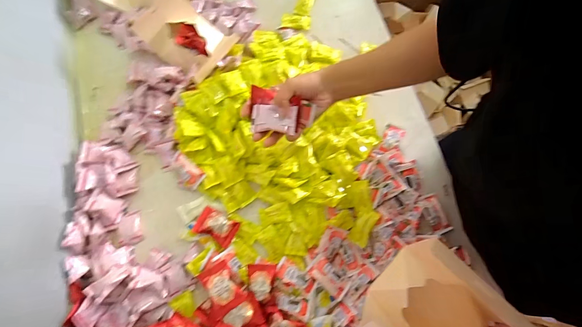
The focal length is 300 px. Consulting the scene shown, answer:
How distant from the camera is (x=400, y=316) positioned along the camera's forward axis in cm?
32.3

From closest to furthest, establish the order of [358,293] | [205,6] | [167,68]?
[358,293], [167,68], [205,6]

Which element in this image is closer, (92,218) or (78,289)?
(78,289)

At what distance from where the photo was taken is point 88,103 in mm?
687

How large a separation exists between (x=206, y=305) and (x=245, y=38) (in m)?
0.537

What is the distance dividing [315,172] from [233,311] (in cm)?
26.8

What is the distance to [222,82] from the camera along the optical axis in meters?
0.619

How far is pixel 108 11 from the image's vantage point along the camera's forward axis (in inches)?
27.82

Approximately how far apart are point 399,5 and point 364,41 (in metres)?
0.626

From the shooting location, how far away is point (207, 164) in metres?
0.599

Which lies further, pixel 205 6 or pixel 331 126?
pixel 205 6

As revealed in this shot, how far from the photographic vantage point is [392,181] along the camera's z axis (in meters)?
0.553

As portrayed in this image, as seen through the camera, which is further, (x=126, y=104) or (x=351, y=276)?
(x=126, y=104)

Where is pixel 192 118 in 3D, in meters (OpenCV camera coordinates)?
(-0.195, -0.091, 0.623)

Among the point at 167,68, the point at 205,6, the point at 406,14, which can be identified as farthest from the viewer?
the point at 406,14

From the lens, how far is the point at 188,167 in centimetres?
58.6

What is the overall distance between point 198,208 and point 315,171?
232 millimetres

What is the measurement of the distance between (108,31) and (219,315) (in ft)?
2.149

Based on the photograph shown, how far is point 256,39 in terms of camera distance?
0.671 meters

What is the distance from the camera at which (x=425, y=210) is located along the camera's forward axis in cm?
54.0

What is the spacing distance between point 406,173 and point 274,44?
38.6cm

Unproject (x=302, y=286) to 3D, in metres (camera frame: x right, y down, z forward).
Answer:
(0.021, 0.208, 0.514)

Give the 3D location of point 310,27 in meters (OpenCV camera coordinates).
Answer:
(0.046, -0.308, 0.687)
